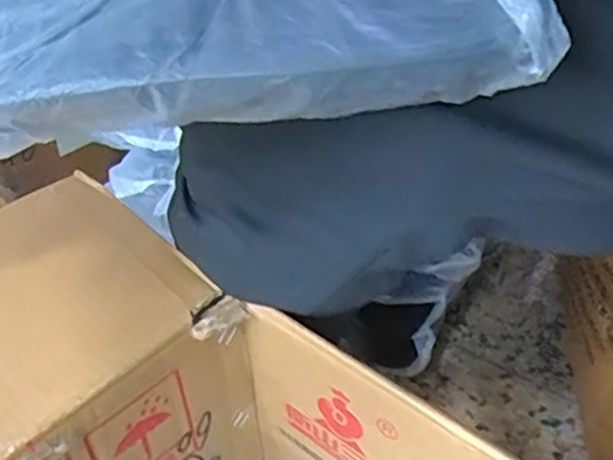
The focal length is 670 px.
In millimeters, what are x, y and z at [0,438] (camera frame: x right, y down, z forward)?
(-147, 100, 323)

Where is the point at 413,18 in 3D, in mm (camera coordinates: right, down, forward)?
(43, -86, 269)

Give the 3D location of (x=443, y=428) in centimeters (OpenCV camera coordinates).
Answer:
(6.7, 9.8, 33.7)

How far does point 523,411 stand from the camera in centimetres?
71.3

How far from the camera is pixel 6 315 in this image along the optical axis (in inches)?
14.63

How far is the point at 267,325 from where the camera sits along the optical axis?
0.398 meters

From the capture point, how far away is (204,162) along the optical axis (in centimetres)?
37.4

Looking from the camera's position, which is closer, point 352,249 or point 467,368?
point 352,249

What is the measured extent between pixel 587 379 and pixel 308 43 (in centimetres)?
47.5

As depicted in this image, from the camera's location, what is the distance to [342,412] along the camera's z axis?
38.4 centimetres

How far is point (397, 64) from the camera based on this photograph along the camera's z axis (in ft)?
0.842

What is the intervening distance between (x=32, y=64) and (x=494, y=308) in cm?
67.1

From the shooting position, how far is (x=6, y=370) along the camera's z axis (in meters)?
0.348

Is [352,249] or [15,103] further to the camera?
[352,249]

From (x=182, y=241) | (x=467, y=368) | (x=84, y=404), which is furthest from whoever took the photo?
(x=467, y=368)

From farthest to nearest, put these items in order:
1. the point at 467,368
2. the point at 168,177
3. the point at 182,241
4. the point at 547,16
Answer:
the point at 467,368 → the point at 168,177 → the point at 182,241 → the point at 547,16

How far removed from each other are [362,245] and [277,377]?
0.349 ft

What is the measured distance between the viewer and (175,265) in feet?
1.347

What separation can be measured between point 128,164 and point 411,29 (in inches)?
17.58

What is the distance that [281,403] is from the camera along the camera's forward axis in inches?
16.81

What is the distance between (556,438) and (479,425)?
0.242ft

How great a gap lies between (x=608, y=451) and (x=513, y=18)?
1.476 feet

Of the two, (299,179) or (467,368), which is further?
(467,368)
